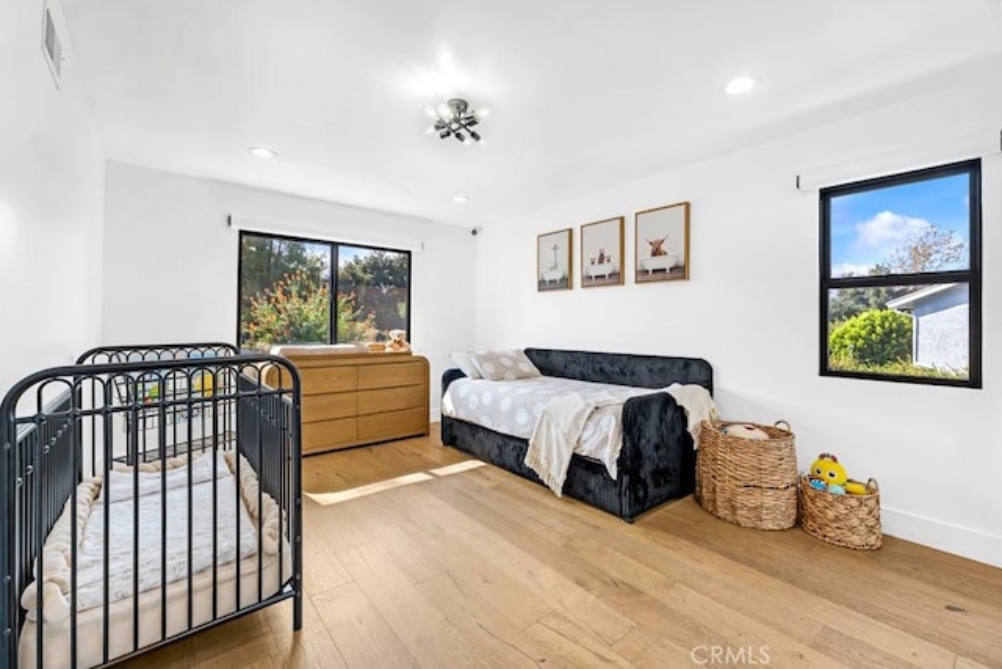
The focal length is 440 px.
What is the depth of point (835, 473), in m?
2.39
